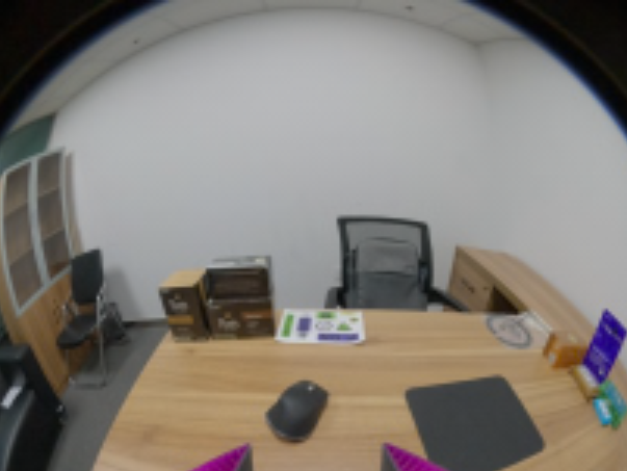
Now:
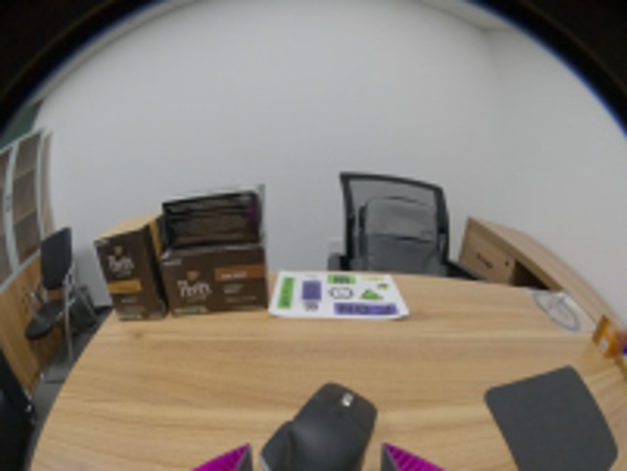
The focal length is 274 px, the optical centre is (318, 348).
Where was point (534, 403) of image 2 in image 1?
[448, 400]
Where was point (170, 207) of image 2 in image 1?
[211, 272]
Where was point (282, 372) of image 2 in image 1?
[280, 375]
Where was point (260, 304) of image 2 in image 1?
[269, 334]
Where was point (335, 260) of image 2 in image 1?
[333, 292]
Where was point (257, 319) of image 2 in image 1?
[267, 344]
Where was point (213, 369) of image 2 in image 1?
[241, 373]
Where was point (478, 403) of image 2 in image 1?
[399, 397]
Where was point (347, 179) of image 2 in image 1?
[344, 222]
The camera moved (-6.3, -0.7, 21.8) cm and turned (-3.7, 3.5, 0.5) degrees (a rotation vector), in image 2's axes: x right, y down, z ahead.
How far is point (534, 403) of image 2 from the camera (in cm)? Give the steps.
Match in image 1: (448, 400)
Lens distortion: too large to triangulate
Depth ≈ 25.6 cm
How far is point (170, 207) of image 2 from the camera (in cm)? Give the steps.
Match in image 1: (211, 272)
Lens distortion: too large to triangulate
Depth ≈ 27.6 cm
